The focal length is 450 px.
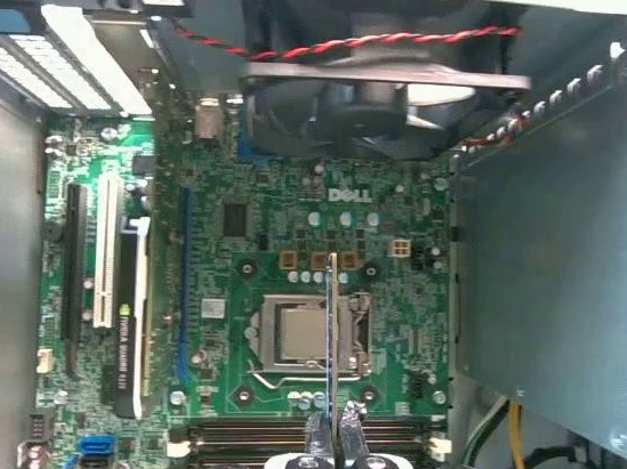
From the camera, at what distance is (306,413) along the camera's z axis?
26.6 centimetres

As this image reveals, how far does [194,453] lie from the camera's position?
0.813 feet

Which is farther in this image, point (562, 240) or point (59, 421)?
point (59, 421)

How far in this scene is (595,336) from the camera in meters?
0.165

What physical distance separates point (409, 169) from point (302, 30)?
160 millimetres

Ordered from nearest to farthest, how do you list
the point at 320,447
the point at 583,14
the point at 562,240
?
the point at 320,447
the point at 583,14
the point at 562,240

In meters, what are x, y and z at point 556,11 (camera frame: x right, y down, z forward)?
(0.076, -0.069, 0.144)

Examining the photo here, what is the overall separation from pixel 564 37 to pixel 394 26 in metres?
0.069

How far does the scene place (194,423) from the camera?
25.6 centimetres

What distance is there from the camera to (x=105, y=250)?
25.0 centimetres

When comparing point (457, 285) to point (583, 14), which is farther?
point (457, 285)

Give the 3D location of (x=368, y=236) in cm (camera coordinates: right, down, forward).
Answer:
(3.3, 0.2, 27.9)

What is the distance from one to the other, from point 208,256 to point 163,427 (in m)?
0.103

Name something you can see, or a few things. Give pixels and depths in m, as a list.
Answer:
- CPU socket (289, 334): 0.263 m
- motherboard (398, 219): 0.283 m

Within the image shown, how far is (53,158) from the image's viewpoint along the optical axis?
0.264 metres

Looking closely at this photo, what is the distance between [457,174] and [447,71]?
0.522ft

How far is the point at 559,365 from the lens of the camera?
186 millimetres

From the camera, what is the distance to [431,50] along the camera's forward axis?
140mm
